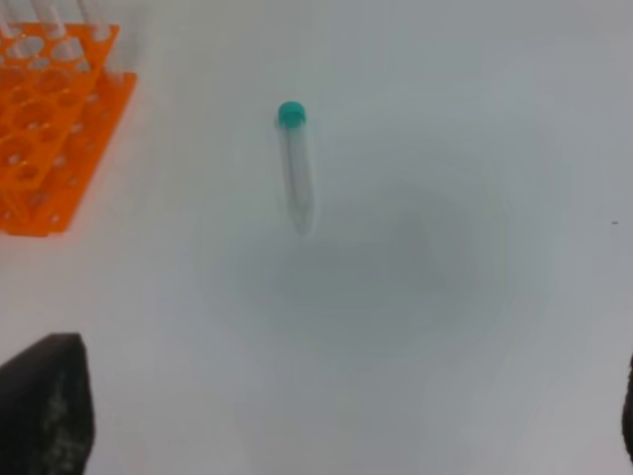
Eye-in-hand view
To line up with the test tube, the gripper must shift left.
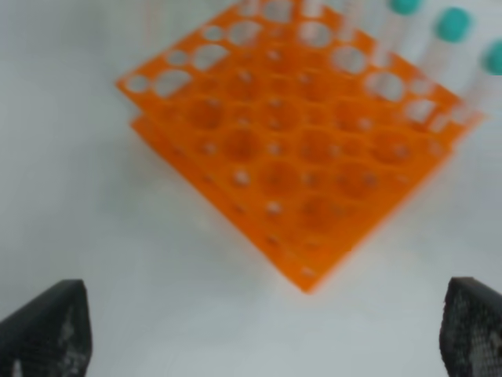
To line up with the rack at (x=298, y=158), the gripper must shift right.
